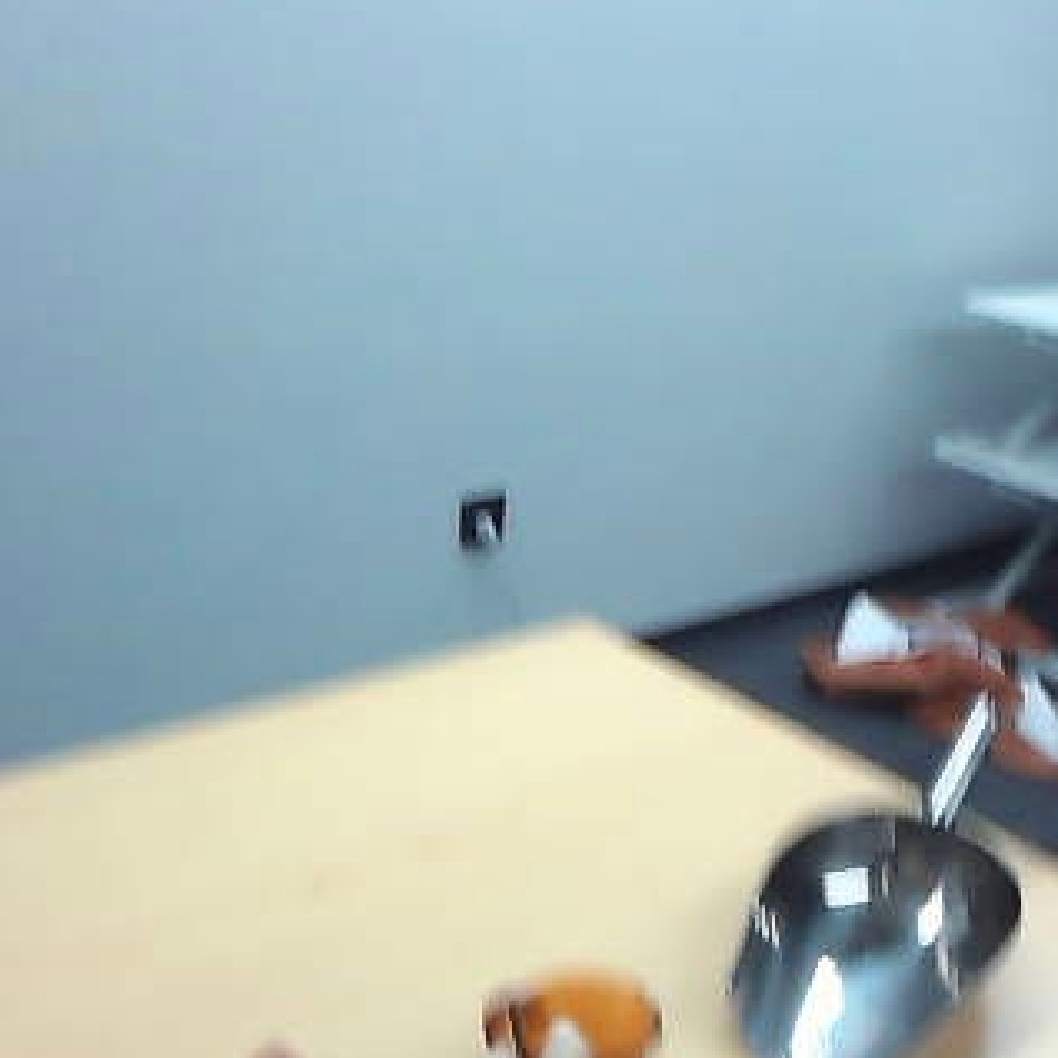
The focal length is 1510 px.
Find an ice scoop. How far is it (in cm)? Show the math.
Location: (873, 946)
Opposite edges: (825, 820), (970, 993)
Size in the image = √((970 − 825)² + (993 − 820)²) = 226 px
Actual size ≈ 11.3 cm
Distance = focal length × actual size / size in the image = 1510 × 11.3 / 226 = 75.5 cm
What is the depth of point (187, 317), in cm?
195.8
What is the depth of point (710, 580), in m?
2.860
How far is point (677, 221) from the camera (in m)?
2.463
